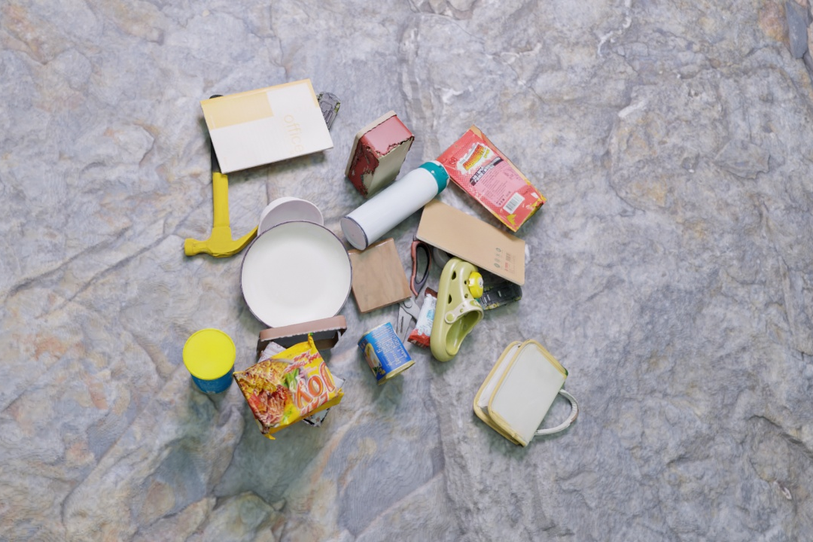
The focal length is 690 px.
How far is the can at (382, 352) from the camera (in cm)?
115.5
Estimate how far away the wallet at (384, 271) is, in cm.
121.6
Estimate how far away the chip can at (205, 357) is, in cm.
104.1
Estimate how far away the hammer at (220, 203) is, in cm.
121.6
